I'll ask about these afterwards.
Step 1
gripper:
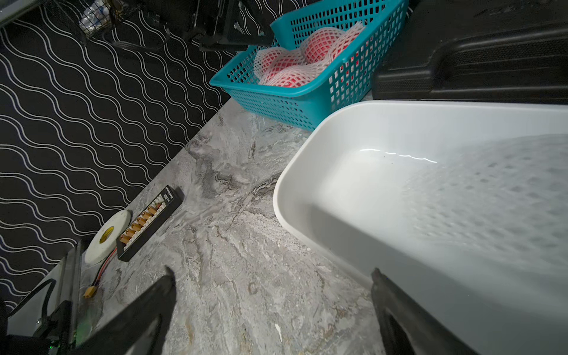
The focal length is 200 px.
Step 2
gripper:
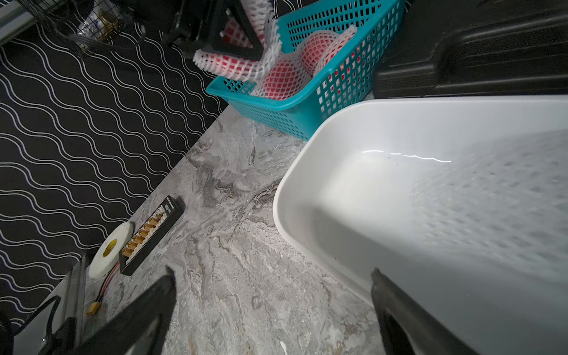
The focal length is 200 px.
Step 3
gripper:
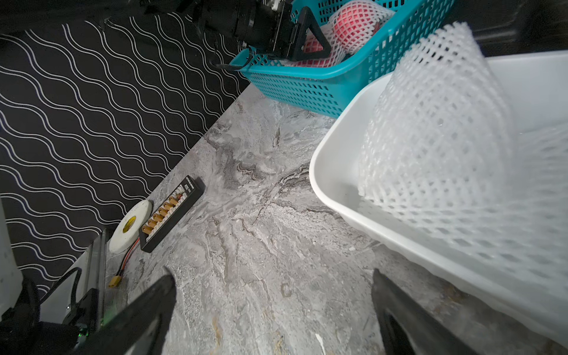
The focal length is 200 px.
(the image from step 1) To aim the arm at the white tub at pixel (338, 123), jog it 74mm right and 31mm up.
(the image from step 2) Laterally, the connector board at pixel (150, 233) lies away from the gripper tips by 242mm left.
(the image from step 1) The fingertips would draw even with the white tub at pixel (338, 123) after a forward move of 180mm.
